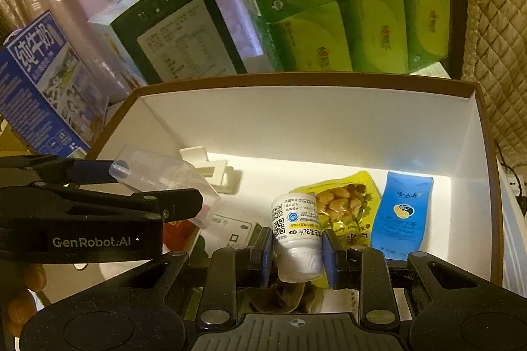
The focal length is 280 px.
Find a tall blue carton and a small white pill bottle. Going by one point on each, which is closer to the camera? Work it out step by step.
Tall blue carton: pixel (64, 122), depth ≈ 34.1 cm
Small white pill bottle: pixel (297, 231), depth ≈ 13.2 cm
Comparison: 13.2 < 34.1
Closer: small white pill bottle
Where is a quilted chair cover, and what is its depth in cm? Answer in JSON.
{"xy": [517, 57], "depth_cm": 35.8}
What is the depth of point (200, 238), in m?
0.247
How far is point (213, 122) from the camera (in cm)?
29.1
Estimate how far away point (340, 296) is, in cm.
21.6
